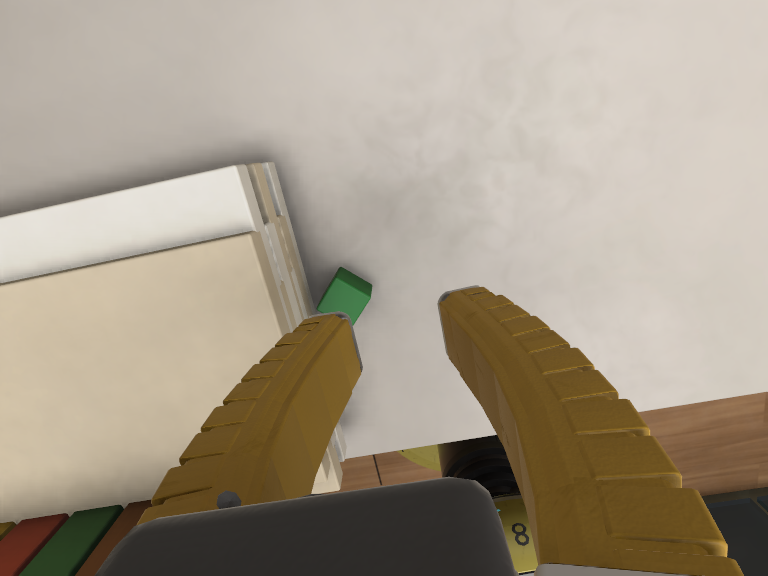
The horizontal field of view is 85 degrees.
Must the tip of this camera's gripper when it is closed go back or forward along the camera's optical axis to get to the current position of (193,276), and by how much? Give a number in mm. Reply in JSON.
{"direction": "forward", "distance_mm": 90}

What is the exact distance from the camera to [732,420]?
4.189 ft

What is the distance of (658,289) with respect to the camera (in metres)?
0.367

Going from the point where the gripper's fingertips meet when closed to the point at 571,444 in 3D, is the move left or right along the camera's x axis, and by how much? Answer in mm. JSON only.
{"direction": "right", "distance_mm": 28}

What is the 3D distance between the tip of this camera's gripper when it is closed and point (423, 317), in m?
0.213

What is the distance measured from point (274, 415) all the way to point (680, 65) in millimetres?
379

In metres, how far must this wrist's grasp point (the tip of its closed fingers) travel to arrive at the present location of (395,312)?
0.210

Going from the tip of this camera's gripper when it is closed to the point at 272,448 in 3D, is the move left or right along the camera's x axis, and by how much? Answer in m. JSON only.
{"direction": "left", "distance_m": 0.032}

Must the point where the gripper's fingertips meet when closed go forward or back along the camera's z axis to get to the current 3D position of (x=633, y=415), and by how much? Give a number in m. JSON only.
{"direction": "back", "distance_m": 0.090}

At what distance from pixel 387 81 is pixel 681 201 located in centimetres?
25.9

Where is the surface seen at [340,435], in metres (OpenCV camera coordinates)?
(-0.039, 0.131, 0.370)

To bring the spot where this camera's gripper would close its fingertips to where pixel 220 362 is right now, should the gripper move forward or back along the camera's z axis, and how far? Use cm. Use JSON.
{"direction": "forward", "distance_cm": 10.9}

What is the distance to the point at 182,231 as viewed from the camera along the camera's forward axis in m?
0.260

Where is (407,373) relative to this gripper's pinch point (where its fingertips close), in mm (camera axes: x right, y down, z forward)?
(16, 62, 230)

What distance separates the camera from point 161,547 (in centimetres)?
3.2

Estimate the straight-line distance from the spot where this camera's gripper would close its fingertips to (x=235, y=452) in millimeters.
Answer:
86

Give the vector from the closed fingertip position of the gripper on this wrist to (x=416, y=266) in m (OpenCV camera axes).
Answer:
(0.022, -0.038, 0.196)

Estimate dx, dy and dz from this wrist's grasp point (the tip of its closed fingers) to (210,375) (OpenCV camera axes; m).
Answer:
(-0.123, 0.039, 0.112)

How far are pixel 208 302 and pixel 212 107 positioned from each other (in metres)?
0.165

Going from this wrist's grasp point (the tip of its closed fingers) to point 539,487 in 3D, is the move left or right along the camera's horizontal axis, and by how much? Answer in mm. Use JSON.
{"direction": "right", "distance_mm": 20}
